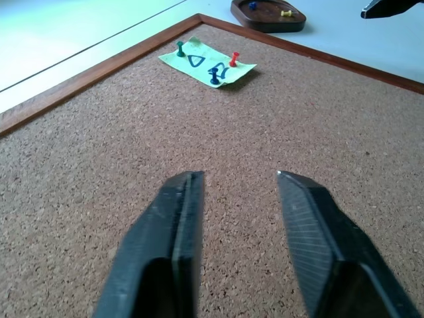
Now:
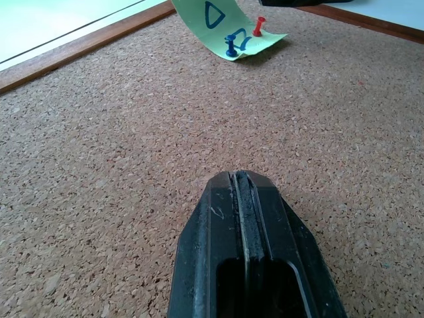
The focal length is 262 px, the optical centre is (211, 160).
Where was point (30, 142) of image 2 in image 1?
[68, 157]
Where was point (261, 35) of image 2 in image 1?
[236, 65]
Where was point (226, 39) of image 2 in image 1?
[209, 71]
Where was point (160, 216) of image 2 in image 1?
hidden
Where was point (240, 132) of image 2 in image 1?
[228, 143]
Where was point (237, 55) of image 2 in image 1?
[219, 83]
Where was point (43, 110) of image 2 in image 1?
[72, 132]
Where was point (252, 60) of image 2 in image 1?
[231, 87]
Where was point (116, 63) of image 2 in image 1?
[123, 91]
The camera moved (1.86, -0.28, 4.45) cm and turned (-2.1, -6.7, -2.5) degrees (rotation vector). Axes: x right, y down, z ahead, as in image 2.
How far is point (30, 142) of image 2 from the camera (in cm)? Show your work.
Same point in image 1: (68, 157)
Lens distortion: small
Without the rotation = (68, 157) rotated by (2.1, 6.7, 2.5) degrees = (106, 143)
Shift in x = 106 - 30 = 76 px
Pixels from centre = 106 - 211 = -105 px
Depth = (focal length × move right - pixels from centre × move ahead) / shift = (262 × 1.86 - (-105) × 4.45) / 76 = (487.32 - (-467.25)) / 76 = 954.57 / 76 = 12.6 cm
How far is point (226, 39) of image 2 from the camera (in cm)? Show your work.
Same point in image 1: (209, 71)
Lens distortion: small
Without the rotation = (209, 71) rotated by (2.1, 6.7, 2.5) degrees = (244, 60)
Shift in y = 60 - 39 = 21 px
Pixels from centre = 60 - 160 = -100 px
Depth = (focal length × move down - pixels from centre × move ahead) / shift = (262 × (-0.28) - (-100) × 4.45) / 21 = (-73.36 - (-445)) / 21 = 371.64 / 21 = 17.7 cm
